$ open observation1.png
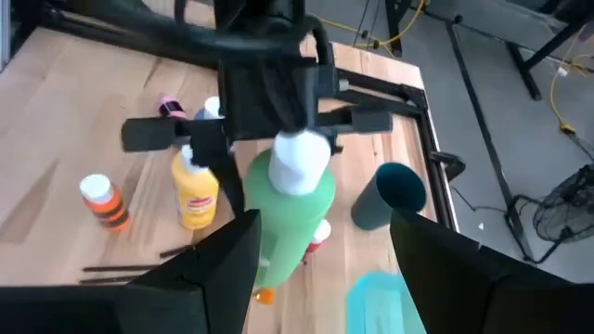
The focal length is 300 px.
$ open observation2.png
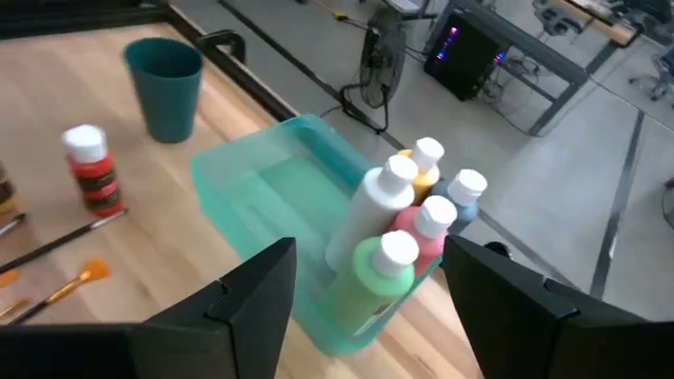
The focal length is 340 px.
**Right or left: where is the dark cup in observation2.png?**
left

